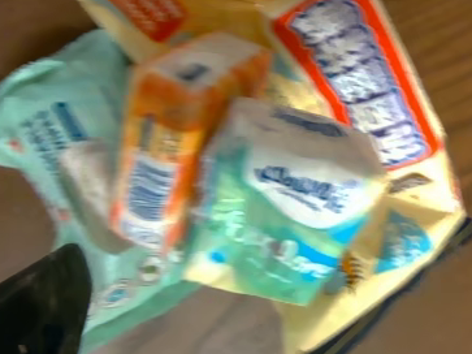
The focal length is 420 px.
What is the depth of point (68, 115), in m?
0.162
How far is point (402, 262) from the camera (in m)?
0.184
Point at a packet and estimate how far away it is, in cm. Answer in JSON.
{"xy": [51, 109], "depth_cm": 16.1}
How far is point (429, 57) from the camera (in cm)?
24.7
